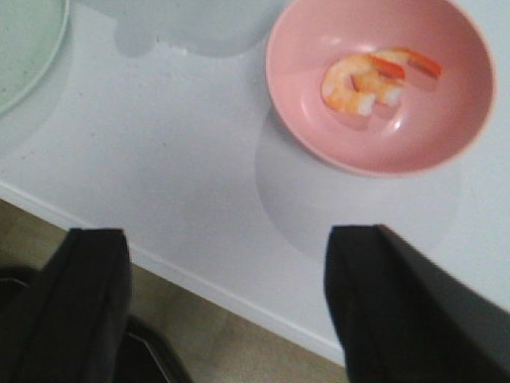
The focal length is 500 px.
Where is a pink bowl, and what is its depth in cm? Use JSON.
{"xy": [355, 12], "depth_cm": 32.7}
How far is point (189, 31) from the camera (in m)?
0.360
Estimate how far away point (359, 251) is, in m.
0.100
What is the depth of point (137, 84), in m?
0.345
